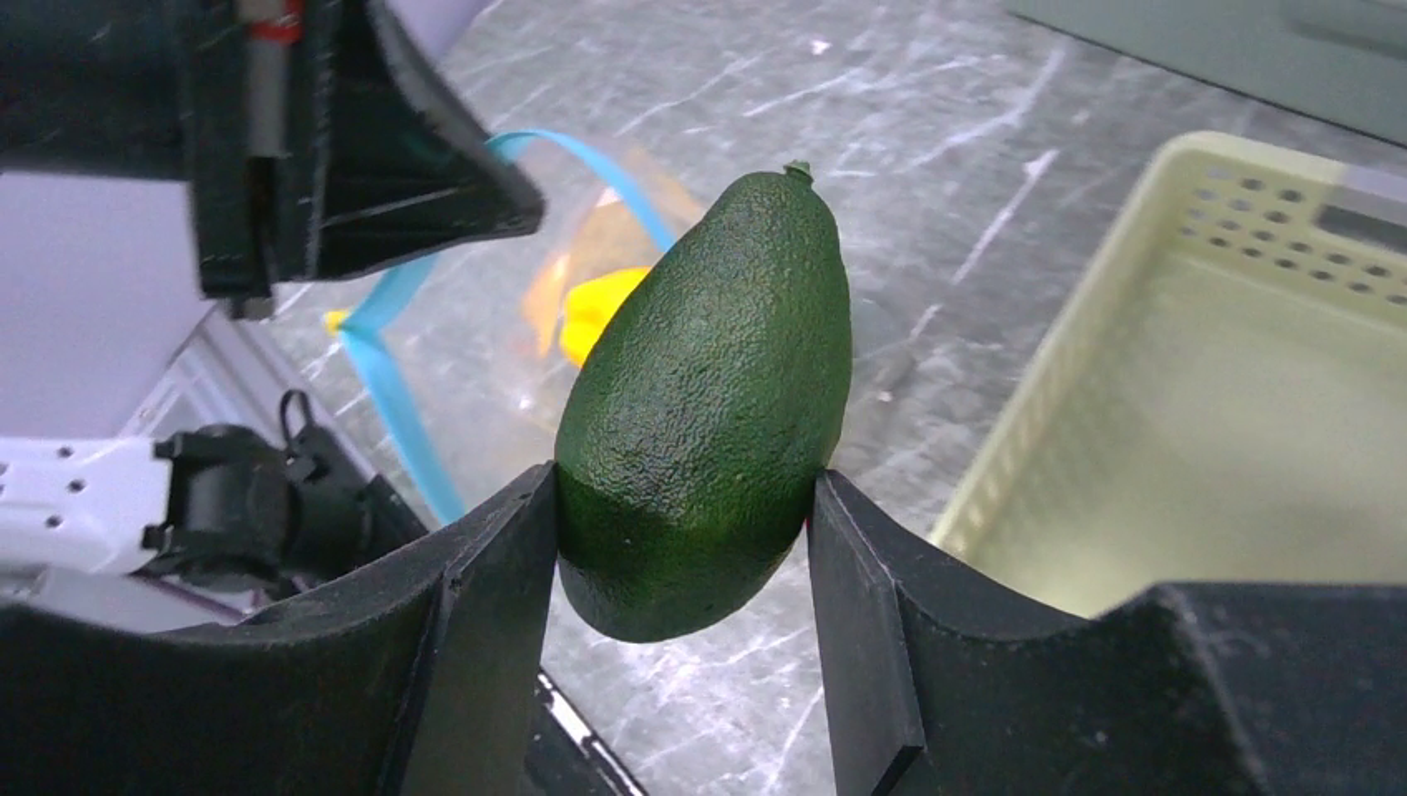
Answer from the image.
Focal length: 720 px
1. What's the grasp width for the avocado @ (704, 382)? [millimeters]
52 millimeters or so.
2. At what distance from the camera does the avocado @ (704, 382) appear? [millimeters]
130 millimeters.
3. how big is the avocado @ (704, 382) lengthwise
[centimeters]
10.4 centimeters, roughly.
